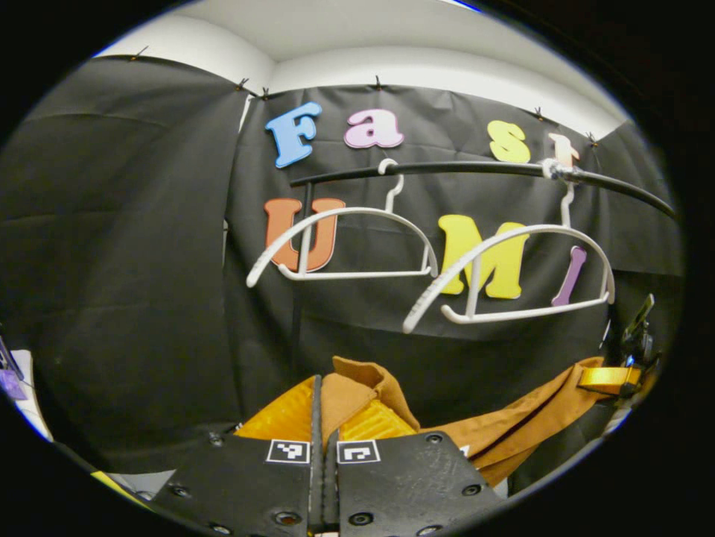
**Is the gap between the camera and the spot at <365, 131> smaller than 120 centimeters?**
Yep

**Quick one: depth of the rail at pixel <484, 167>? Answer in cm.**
Approx. 22.7 centimeters

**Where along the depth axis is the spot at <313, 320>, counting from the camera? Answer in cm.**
Approx. 79.6 centimeters

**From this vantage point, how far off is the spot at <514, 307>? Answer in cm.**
Approx. 69.2 centimeters

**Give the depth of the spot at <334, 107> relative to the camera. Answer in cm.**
Approx. 74.3 centimeters

